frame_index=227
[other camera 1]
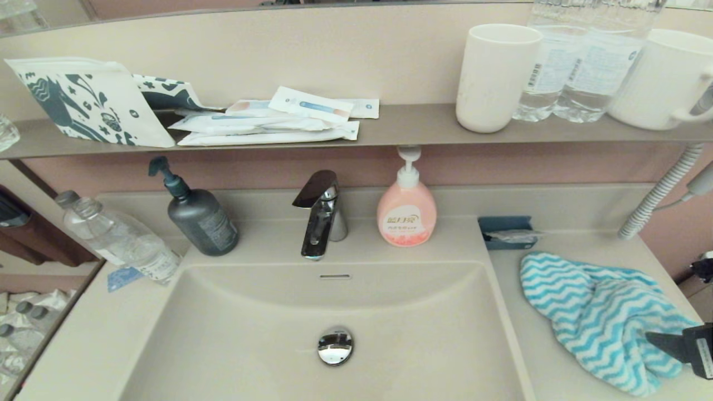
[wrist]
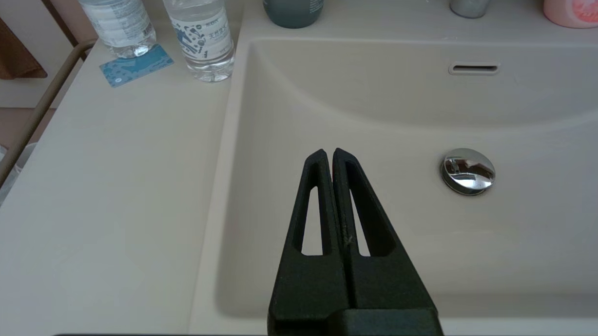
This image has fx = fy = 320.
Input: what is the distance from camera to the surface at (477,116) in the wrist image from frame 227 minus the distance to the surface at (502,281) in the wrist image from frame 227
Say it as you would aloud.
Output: Four inches.
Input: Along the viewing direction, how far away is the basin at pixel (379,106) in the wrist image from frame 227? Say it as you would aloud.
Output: Eighteen inches.
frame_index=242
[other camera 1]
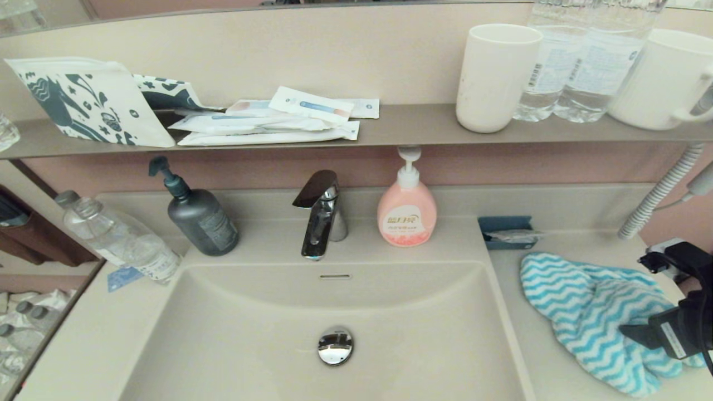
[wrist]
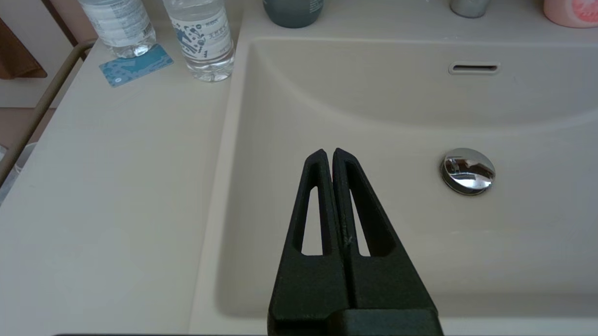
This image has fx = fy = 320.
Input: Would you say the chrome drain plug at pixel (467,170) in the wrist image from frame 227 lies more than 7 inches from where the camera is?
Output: Yes.
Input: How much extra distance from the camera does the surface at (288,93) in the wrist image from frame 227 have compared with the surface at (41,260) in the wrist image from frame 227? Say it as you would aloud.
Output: Six inches.
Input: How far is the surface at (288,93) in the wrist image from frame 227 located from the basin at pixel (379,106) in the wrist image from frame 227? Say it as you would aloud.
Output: Five inches.
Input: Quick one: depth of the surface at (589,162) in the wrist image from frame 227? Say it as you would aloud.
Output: Sixteen inches.
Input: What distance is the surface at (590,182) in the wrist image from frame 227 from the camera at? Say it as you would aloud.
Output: Sixteen inches.
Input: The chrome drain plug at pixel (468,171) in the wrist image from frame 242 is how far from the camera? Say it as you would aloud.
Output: Sixteen inches.
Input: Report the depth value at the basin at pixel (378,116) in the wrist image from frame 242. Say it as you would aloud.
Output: Eighteen inches.
